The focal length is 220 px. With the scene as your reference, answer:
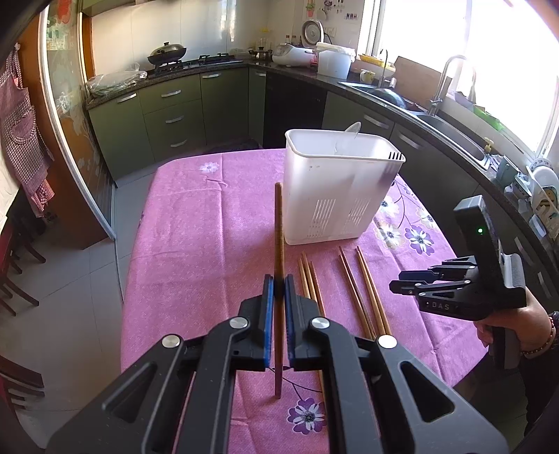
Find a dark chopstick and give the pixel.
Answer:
(278, 244)

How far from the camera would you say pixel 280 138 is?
1459 millimetres

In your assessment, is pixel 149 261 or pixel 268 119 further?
pixel 268 119

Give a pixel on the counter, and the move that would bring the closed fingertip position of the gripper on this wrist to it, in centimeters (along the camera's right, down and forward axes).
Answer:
[243, 62], offset (-27.1, -136.5, 119.6)

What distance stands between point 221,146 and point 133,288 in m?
1.791

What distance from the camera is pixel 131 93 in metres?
1.007

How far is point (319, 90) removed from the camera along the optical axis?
0.935 m

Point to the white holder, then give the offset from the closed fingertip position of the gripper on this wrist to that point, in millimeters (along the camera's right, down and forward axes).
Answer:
(335, 189), offset (68, -81, 109)

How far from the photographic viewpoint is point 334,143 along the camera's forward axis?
25.3 cm

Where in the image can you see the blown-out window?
(489, 52)

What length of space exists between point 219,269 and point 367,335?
0.218 meters

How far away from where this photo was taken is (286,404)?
0.594ft

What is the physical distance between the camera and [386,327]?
9.46 inches

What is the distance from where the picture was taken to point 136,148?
1338mm

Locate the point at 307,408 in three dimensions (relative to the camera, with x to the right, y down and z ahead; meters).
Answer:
(0.033, 0.202, 0.178)

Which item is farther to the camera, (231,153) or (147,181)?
(147,181)

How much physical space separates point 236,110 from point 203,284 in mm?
1737

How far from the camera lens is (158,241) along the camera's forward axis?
0.309 meters

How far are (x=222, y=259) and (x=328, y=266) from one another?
15.3cm

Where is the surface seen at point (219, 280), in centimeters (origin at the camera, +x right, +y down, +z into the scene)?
(-7.8, 7.0, 27.7)

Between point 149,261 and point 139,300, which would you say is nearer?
point 139,300
